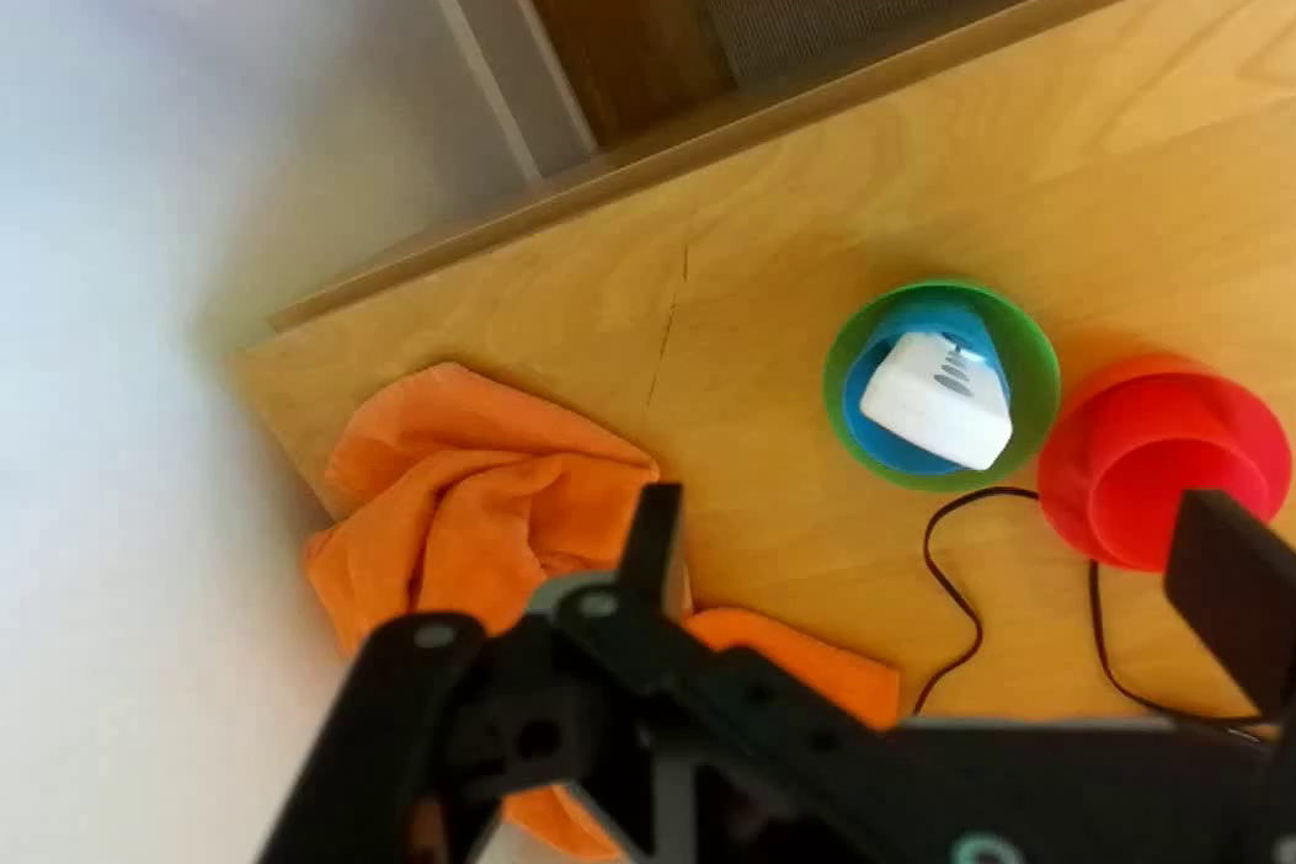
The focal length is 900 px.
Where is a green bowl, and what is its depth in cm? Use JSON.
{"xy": [1034, 384], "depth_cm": 43.9}
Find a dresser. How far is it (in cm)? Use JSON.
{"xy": [1190, 225], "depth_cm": 43.7}
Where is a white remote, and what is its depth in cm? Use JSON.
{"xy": [939, 403], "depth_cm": 36.8}
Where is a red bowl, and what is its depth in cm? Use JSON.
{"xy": [1067, 484], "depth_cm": 44.9}
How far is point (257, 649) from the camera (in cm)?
64.5
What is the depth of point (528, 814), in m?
0.611
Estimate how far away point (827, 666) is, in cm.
60.1
